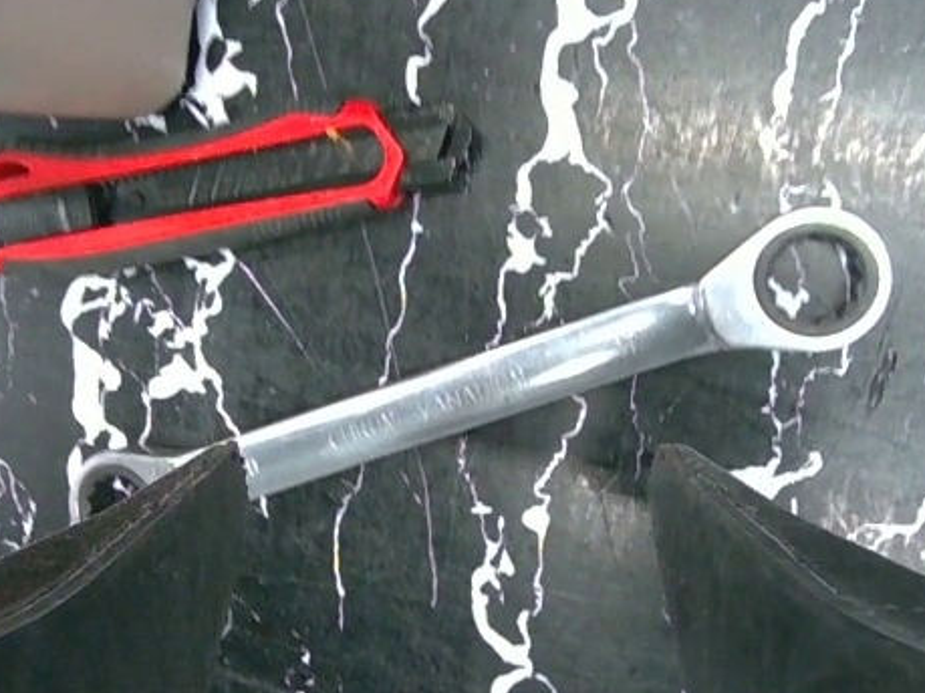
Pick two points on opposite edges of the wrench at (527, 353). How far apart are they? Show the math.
Real size: about 14.9 cm
Edges: (313, 409), (889, 261)
Apparent size = sqrt((889 - 313)^2 + (409 - 261)^2) = 595 px
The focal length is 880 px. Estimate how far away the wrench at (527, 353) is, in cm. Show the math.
Distance from the camera = focal length * real size / apparent size = 880 * 14.9 / 595 = 22.0 cm
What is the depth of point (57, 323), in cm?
26.7
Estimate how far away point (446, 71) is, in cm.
22.2
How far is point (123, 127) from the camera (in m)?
0.25
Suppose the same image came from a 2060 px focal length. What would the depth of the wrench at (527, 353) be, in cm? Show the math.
Distance from the camera = focal length * real size / apparent size = 2060 * 14.9 / 595 = 51.6 cm
